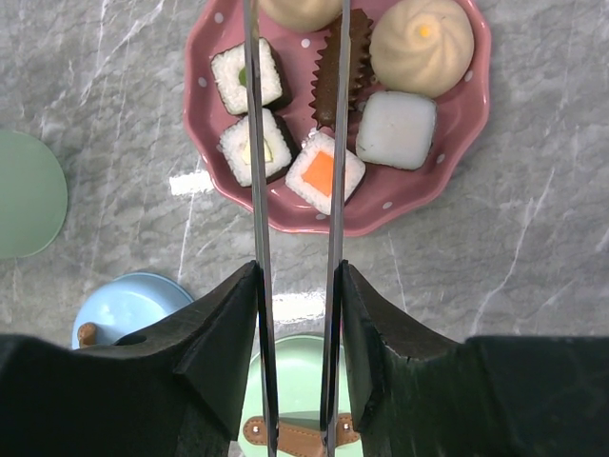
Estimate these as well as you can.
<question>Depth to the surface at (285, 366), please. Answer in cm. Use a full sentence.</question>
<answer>Seen from the camera, the surface at (285, 366) lies at a depth of 25.3 cm.</answer>
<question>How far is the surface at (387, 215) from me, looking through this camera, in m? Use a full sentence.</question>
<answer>The range from the camera to the surface at (387, 215) is 0.231 m.</answer>
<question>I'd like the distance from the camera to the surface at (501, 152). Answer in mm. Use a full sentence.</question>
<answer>Measured from the camera, the surface at (501, 152) is 237 mm away.</answer>
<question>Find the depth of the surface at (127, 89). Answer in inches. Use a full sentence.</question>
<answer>The z-distance from the camera to the surface at (127, 89) is 11.4 in.</answer>
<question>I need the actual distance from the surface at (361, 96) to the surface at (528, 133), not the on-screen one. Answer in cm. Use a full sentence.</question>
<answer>The Euclidean distance from the surface at (361, 96) to the surface at (528, 133) measures 10.8 cm.</answer>
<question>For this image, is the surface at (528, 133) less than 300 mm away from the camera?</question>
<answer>Yes</answer>
